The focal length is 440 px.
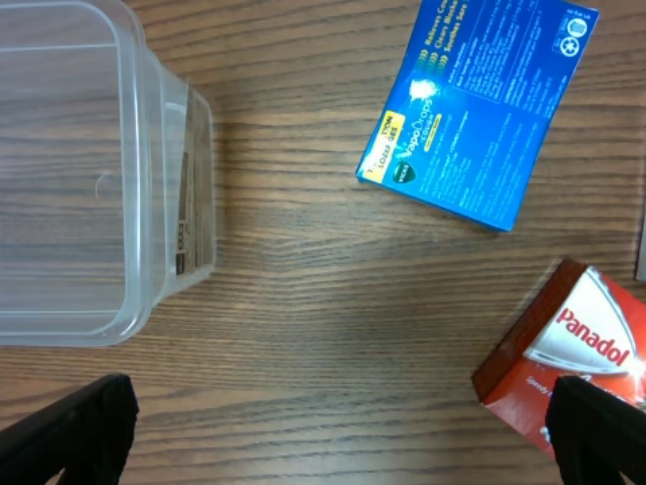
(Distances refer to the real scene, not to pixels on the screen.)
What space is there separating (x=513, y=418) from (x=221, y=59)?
0.824 ft

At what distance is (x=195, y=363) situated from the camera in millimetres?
271

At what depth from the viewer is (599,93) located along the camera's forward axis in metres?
0.227

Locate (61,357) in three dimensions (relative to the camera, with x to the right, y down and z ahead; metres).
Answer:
(-0.168, 0.074, 0.284)

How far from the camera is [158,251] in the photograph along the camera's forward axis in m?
0.177

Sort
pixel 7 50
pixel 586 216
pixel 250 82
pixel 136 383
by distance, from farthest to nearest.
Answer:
pixel 136 383, pixel 250 82, pixel 586 216, pixel 7 50

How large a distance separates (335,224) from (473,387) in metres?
0.122

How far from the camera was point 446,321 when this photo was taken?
0.808ft

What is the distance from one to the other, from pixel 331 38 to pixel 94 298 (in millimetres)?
214

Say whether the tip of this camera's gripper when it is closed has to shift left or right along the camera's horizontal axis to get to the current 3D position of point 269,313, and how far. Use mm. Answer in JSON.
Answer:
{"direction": "left", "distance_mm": 34}

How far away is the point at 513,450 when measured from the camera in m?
0.245

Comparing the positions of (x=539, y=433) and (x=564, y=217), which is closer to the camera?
(x=539, y=433)

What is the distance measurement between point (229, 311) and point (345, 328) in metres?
0.071

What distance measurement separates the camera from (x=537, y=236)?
0.774ft

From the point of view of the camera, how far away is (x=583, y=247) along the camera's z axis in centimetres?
23.3

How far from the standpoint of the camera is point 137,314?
0.164 metres

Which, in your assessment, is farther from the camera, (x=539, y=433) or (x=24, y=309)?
(x=24, y=309)

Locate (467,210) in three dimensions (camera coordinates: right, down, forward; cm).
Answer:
(7.1, -1.6, 21.3)

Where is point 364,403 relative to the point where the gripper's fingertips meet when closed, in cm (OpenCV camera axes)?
(2.2, 6.0, 16.1)

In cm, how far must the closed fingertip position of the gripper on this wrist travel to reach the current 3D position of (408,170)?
14.6

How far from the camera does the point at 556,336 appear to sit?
8.18 inches

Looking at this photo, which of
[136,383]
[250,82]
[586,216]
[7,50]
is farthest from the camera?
[136,383]

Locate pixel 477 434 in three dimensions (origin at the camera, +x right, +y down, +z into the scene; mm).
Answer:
(89, 110, 247)

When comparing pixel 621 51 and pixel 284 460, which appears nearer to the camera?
pixel 621 51

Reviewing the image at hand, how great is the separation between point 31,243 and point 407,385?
0.251m

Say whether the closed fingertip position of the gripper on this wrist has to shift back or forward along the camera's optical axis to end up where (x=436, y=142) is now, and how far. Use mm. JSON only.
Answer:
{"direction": "forward", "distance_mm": 117}

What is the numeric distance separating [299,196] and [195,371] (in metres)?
0.125
